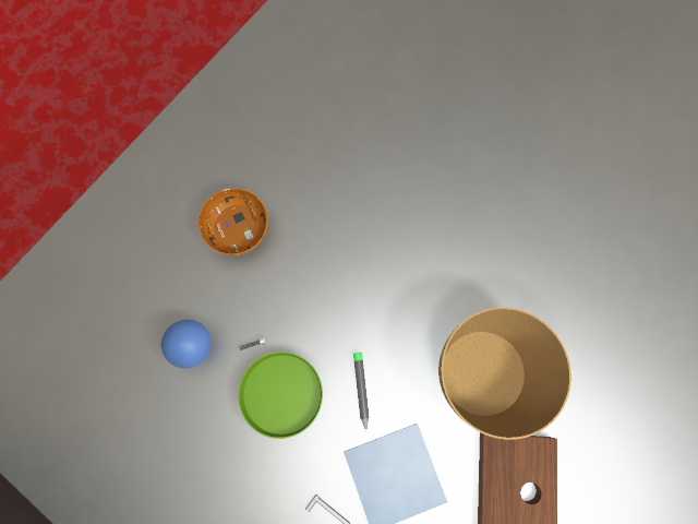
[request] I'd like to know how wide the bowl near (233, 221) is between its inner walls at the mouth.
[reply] 8.1 cm.
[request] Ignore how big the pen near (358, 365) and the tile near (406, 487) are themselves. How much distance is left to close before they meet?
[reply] 1.1 cm.
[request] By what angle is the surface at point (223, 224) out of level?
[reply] 0 degrees.
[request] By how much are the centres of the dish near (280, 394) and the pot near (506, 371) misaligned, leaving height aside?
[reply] 24.0 cm.
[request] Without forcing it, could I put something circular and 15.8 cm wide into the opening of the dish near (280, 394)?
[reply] Nope.
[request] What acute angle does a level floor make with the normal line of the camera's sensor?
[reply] 78 degrees.
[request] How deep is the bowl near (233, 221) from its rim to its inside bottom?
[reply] 2.3 cm.
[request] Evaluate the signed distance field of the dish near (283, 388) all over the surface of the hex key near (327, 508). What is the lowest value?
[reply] 7.1 cm.
